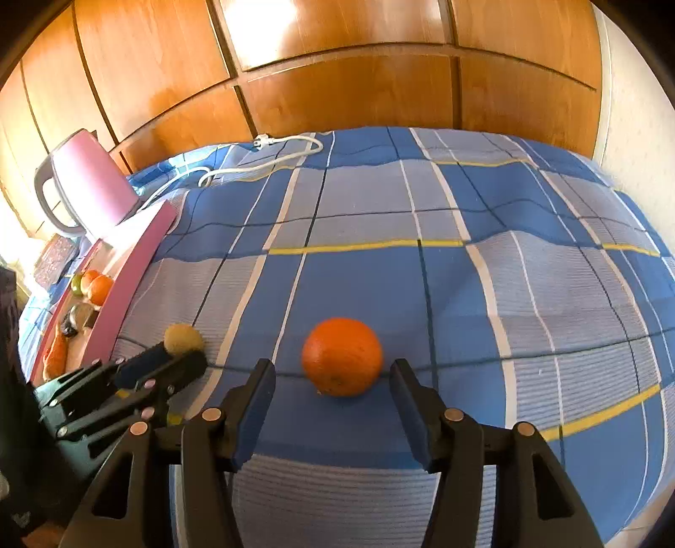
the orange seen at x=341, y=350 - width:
1.5 in.
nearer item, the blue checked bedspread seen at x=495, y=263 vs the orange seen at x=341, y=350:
The orange.
